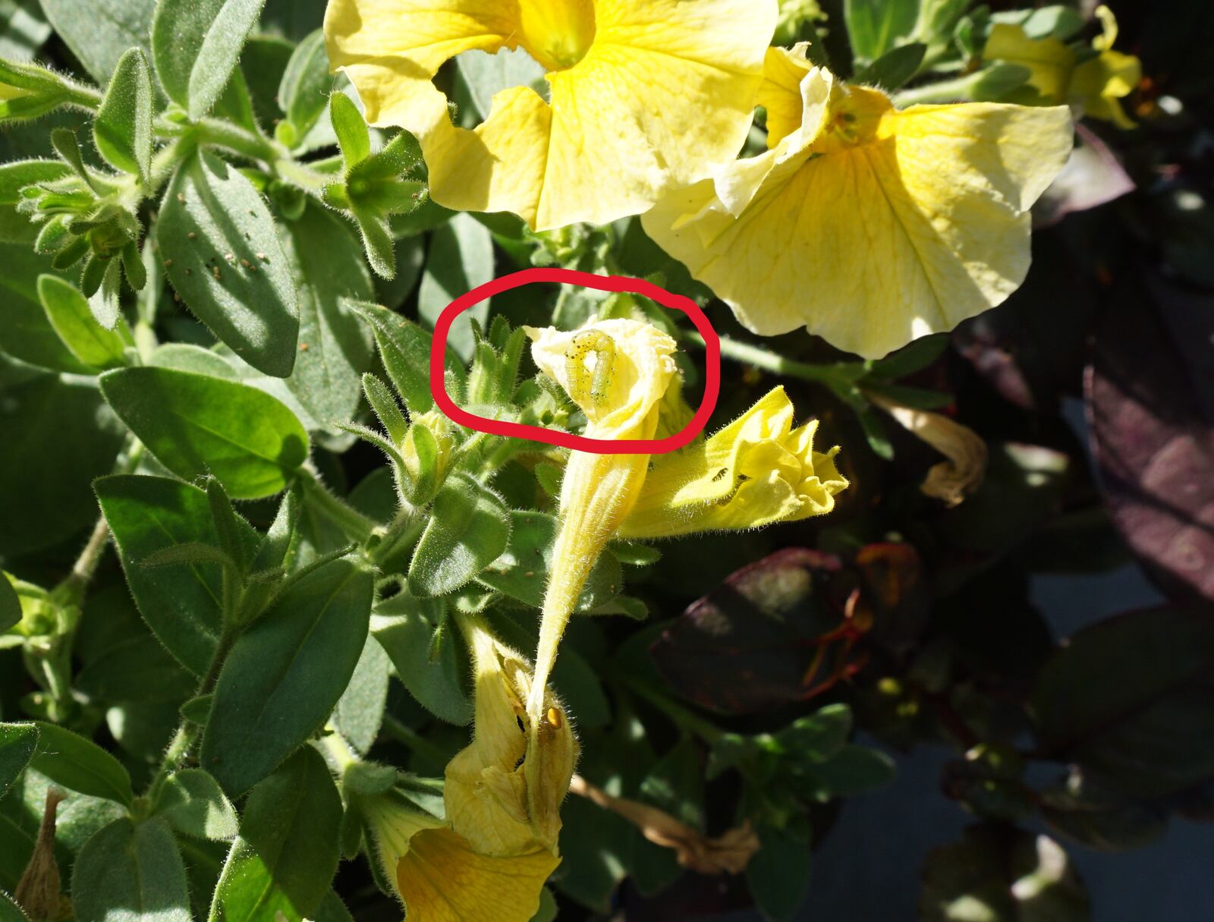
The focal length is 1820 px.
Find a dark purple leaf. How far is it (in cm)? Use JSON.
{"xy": [753, 636], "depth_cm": 32.9}
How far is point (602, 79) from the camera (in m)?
0.27
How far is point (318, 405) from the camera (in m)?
0.29
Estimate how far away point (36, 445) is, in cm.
31.7
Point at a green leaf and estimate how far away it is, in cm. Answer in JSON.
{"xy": [285, 673], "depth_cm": 26.0}
